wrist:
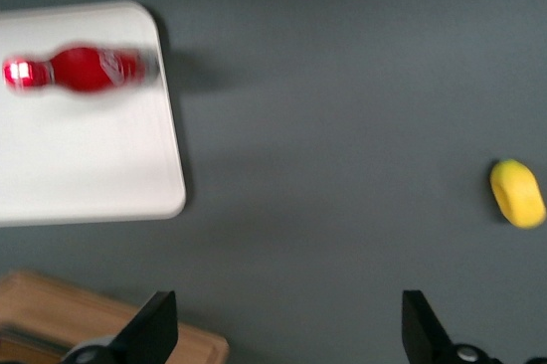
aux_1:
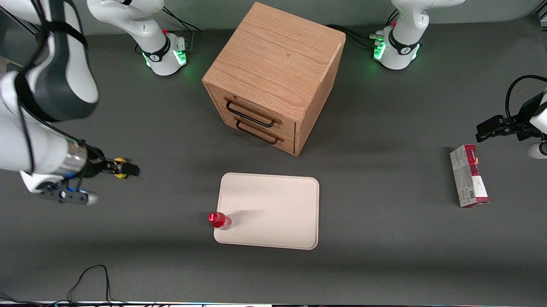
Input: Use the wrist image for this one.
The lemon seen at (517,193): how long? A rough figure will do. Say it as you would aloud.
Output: eighty-seven millimetres
